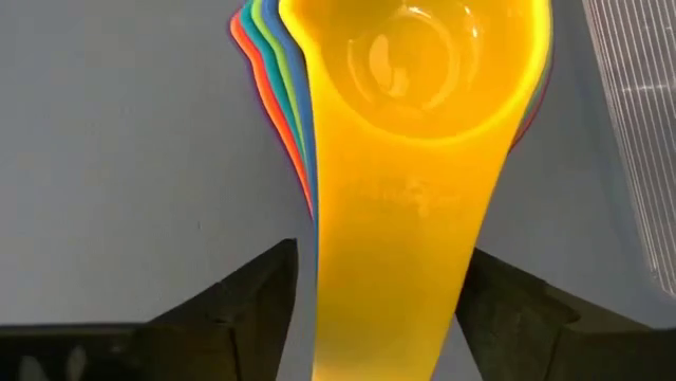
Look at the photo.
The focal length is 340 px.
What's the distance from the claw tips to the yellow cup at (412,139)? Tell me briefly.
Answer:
It measures 0.05 meters.
